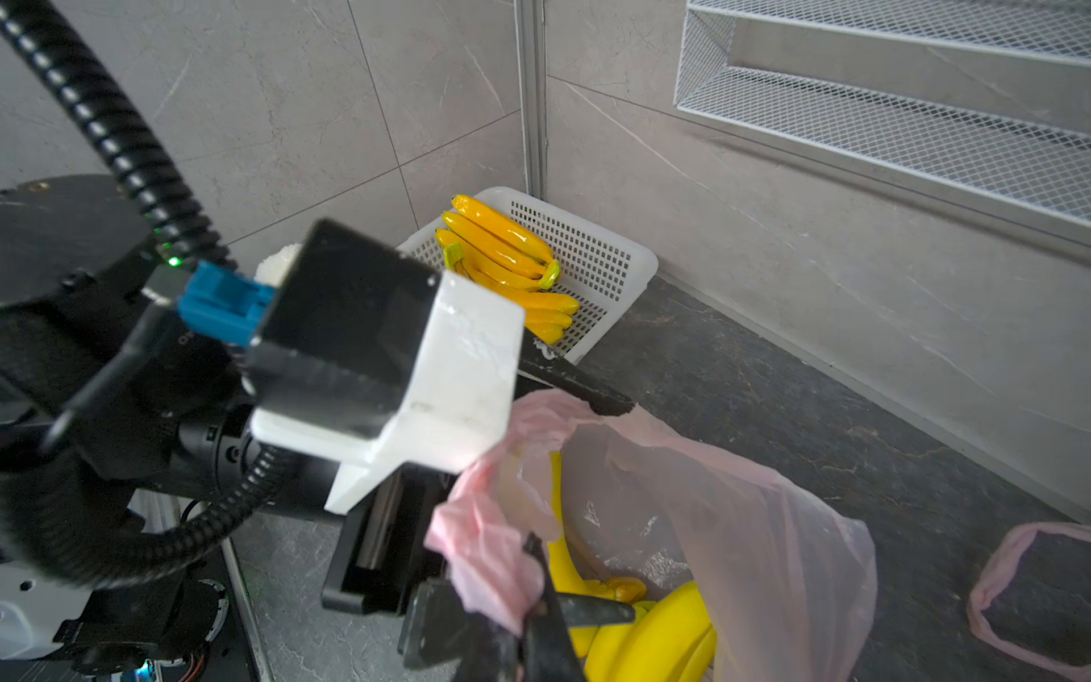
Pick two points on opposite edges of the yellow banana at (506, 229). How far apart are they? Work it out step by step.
True size ~ 18.1 cm
Edges: (454, 197), (553, 258)
Size in the image = sqrt((553 - 454)**2 + (258 - 197)**2) = 116 px
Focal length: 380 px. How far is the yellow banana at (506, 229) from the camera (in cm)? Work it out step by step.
Depth = focal length * true size / size in the image = 380 * 18.1 / 116 = 59.3 cm
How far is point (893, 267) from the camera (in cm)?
43.7
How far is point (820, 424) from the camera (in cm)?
48.0
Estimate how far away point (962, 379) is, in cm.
44.0
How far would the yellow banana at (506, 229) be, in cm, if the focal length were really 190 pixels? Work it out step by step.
Depth = focal length * true size / size in the image = 190 * 18.1 / 116 = 29.6 cm
